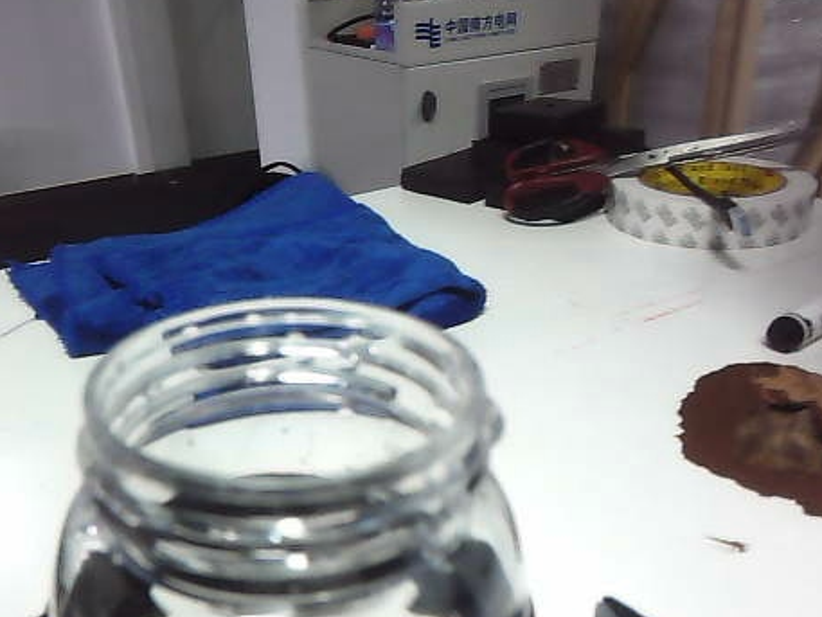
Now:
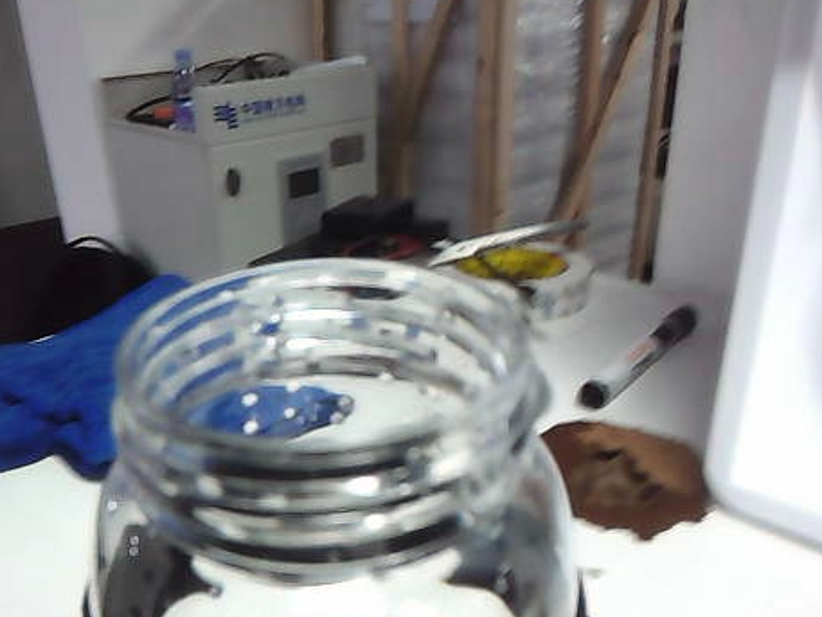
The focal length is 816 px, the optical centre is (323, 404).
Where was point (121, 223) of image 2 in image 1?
[313, 150]
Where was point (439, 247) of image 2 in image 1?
[627, 157]
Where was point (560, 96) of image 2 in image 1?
[821, 20]
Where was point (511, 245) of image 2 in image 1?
[714, 156]
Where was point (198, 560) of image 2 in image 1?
moved
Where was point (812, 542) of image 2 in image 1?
out of view
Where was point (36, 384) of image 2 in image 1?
[139, 269]
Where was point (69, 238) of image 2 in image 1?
[262, 163]
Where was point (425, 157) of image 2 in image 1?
[650, 88]
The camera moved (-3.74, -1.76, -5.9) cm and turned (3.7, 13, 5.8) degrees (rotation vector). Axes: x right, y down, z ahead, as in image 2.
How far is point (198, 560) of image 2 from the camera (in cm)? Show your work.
Same point in image 1: it moved, so can't triangulate
Depth by eye ≈ 8.4 cm
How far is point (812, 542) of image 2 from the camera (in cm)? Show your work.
Same point in image 1: out of view, so can't triangulate
Depth by eye ≈ 34.1 cm
